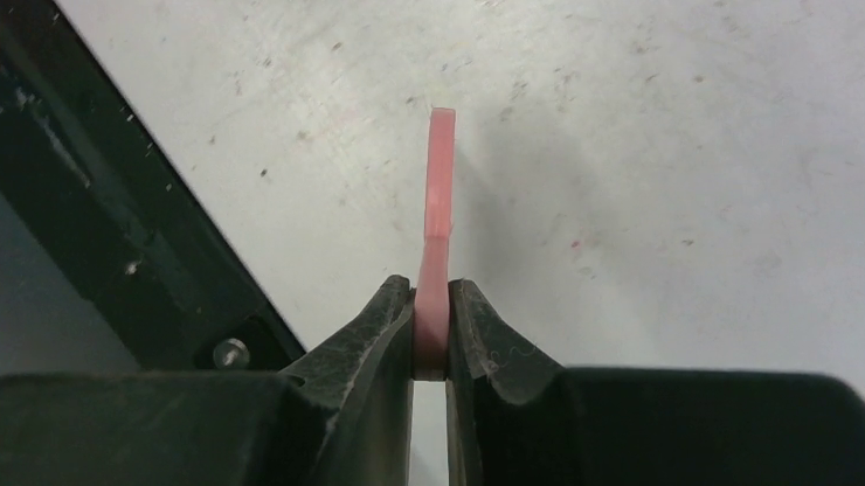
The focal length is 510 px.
- What is the separation between the fingertips and the pink brush located at (x=430, y=333) (inches)?
- The gap between the jaw tips and the pink brush located at (x=430, y=333) is about 1 inch.
